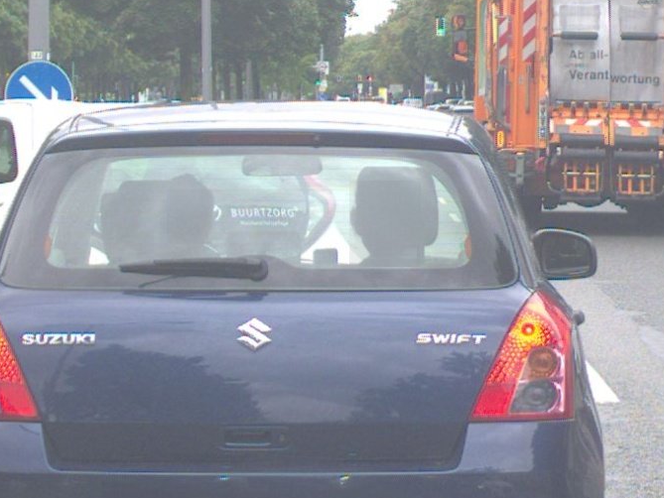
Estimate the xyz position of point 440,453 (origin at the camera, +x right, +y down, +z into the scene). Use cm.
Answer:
(25, 47, 795)

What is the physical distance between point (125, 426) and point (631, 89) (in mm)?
30176

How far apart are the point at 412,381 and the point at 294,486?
0.37 metres

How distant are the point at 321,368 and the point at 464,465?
16.2 inches

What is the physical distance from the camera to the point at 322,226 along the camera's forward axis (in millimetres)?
7913

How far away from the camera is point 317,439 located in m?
7.92

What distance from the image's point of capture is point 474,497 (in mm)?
7860

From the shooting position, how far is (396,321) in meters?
8.00

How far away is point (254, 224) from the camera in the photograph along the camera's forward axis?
8.13 metres

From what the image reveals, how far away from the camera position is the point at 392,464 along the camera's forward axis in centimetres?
792

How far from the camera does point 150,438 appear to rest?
7.92 m

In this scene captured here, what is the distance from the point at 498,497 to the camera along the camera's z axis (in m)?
7.87

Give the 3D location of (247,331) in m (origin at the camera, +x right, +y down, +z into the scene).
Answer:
(-0.20, 0.19, 7.97)

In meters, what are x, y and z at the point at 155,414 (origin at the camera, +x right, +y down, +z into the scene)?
(-0.41, 0.38, 7.91)

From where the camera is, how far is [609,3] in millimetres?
37831
